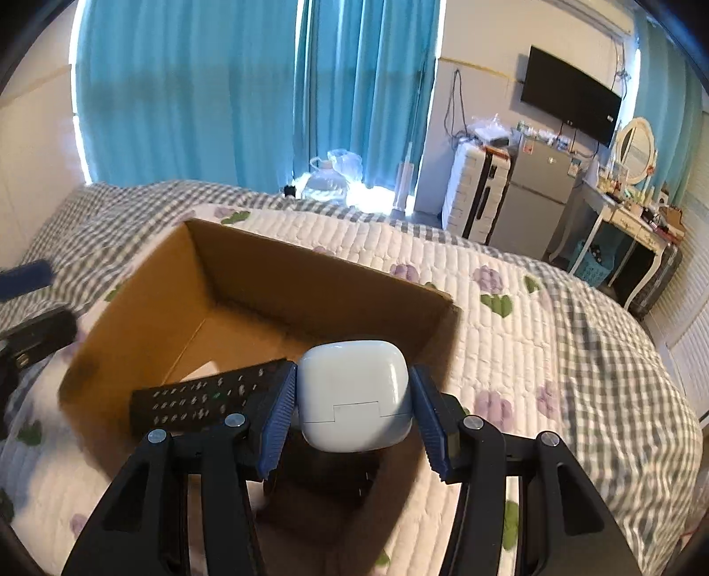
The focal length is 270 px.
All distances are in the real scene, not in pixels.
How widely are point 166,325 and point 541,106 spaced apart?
6.547ft

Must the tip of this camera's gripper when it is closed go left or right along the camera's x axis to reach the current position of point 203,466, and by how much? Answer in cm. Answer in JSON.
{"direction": "left", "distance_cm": 4.1}

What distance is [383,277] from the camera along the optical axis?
167 millimetres

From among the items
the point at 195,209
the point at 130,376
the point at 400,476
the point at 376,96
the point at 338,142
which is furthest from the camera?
the point at 338,142

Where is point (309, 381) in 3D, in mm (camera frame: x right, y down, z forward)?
(-18, 34, 106)

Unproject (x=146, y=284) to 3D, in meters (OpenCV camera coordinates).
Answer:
(-0.161, -0.010, 0.167)

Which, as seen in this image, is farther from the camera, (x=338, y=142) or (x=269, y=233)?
(x=338, y=142)

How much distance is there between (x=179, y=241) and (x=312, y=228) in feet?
0.595

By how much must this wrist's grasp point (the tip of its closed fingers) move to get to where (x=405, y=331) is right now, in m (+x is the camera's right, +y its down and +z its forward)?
(0.037, -0.012, 0.068)

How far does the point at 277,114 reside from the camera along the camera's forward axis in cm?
144.2

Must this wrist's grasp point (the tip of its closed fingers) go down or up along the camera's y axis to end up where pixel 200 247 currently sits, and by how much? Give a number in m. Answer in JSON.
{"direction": "up", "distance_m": 0.080}

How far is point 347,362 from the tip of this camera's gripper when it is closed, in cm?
2.3

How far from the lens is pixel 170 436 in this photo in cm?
6.3

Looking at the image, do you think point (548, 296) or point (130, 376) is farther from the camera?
point (548, 296)

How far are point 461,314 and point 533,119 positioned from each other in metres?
1.881

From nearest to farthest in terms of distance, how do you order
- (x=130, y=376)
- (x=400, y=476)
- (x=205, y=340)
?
(x=400, y=476) < (x=130, y=376) < (x=205, y=340)

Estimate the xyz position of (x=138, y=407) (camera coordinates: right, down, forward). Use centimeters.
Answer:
(-17.6, 9.0, 15.8)

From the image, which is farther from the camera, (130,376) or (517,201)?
(517,201)

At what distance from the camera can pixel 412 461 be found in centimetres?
11.2

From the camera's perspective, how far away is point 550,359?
0.244m

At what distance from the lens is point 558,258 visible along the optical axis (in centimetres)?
160.0

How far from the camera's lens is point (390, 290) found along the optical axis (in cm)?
17.2

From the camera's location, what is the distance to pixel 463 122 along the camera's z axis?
1401 millimetres

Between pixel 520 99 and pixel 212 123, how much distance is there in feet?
5.805

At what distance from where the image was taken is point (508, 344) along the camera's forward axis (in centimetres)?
25.5

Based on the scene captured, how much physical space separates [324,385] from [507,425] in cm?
19.8

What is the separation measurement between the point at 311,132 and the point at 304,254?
6.617 feet
